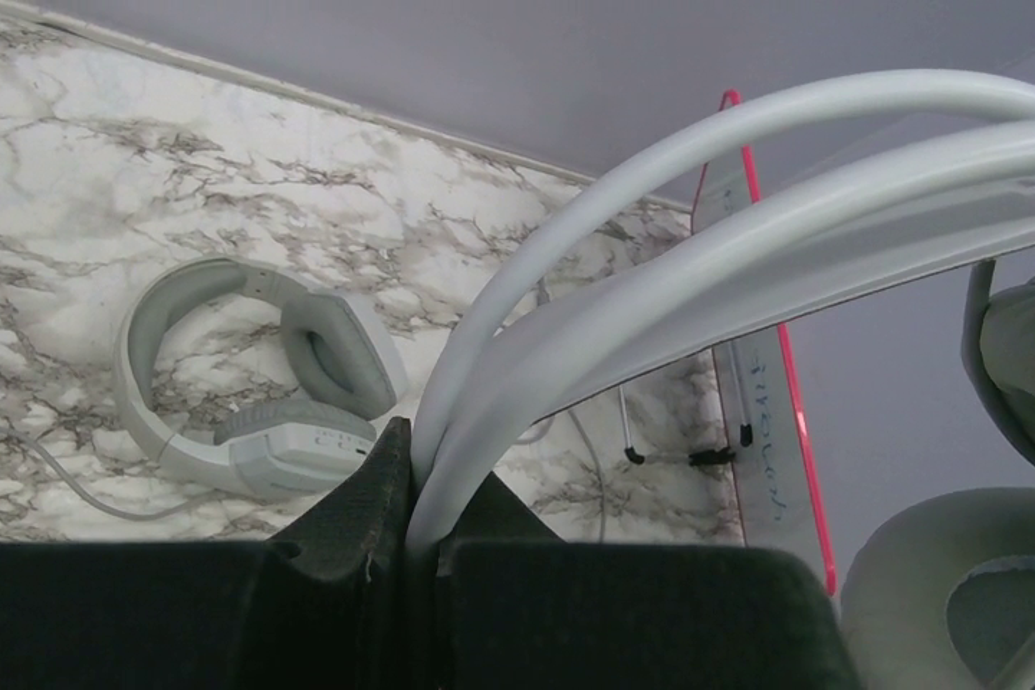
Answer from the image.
To place the pink-framed whiteboard near column 782, row 513 at the white headset, which direction across the image would it travel, left or right?
Answer: left
Work out the camera-relative left/right, up/down and forward/back move that takes the ear cup near column 258, row 417 to the spot where the pink-framed whiteboard near column 782, row 513 is. In millimetres, please. Roughly is fine. Use signs: + is left and up and forward.
Answer: [-417, -95, 109]
Is the width of the white headset under 90 mm? (yes/no)
Answer: no
